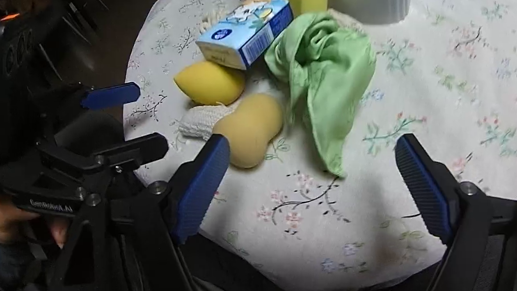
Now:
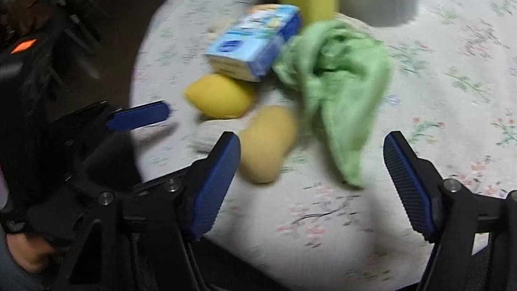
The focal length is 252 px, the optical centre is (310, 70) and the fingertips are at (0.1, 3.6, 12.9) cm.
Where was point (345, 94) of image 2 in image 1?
[328, 83]
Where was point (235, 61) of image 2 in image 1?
[225, 49]
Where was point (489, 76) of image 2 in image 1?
[476, 76]
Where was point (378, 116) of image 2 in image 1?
[361, 108]
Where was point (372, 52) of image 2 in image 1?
[356, 44]
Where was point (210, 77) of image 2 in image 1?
[201, 64]
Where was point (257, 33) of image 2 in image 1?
[248, 23]
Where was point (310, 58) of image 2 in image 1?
[296, 45]
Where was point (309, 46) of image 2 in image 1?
[295, 34]
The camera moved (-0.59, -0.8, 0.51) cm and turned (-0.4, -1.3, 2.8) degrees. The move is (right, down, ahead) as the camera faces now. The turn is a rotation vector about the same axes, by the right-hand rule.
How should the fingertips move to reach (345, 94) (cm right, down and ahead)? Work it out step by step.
Match in image 1: (328, 83)
Lens distortion: small
Without the rotation = (328, 83) rotated by (0.4, 1.3, -2.8) degrees = (334, 80)
Disparity in y = 80 - 94 = -14 px
Pixels from centre = 80 - 70 = 10 px
Depth = (focal length × move down - pixels from centre × move ahead) / disparity = (252 × (-0.8) - 10 × 0.51) / (-14) = (-201.6 - 5.1) / (-14) = -206.7 / (-14) = 14.8 cm
Right of the camera = (x - centre x) × depth / focal length = (345 - 310) × 14.8 / 252 = 2.1 cm
Down from the camera = (y - centre y) × depth / focal length = (94 - 70) × 14.8 / 252 = 1.4 cm
From the fingertips = (right, down, depth) - fingertips = (2.1, 1.4, 14.8) - (0.1, 3.6, 12.9) = (2.0, -2.2, 1.9) cm
If I closed now, would that point be between the fingertips? no
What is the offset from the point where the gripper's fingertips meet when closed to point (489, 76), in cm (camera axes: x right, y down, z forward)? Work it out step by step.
Match in image 1: (476, 76)
Lens distortion: too large to triangulate
Depth by eye ≈ 17.6 cm
Right of the camera ≈ 15.3 cm
Down from the camera ≈ 0.5 cm
From the fingertips = (right, down, depth) - fingertips = (15.3, 0.5, 17.6) - (0.1, 3.6, 12.9) = (15.2, -3.1, 4.7) cm
If I closed now, would that point be between the fingertips? no
